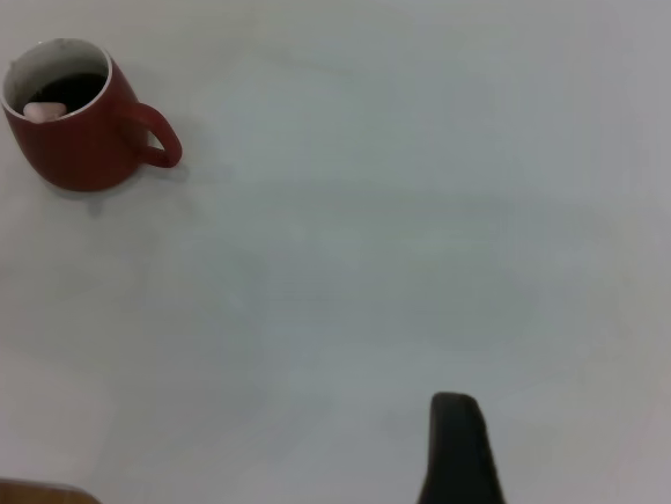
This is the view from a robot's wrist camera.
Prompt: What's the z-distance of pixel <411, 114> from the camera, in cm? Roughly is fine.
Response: 61cm

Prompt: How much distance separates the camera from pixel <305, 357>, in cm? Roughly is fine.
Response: 50cm

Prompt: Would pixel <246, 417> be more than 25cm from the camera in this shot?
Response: yes

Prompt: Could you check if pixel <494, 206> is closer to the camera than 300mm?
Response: no

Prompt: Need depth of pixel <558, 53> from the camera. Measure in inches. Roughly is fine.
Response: 25in

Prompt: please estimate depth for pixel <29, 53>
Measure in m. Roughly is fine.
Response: 0.52m

